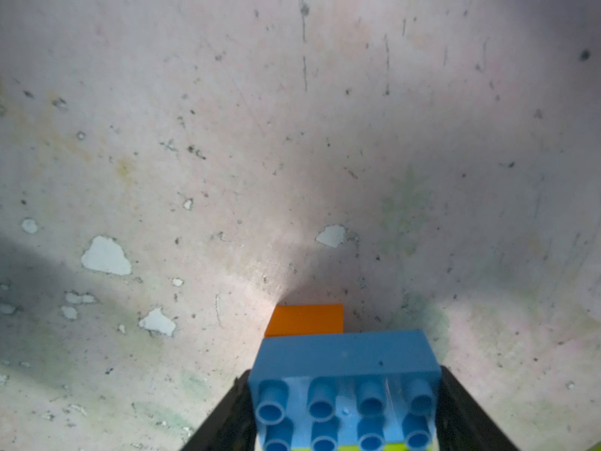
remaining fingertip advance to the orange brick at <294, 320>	17 mm
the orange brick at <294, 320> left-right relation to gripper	left
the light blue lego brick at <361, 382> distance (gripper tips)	20 mm
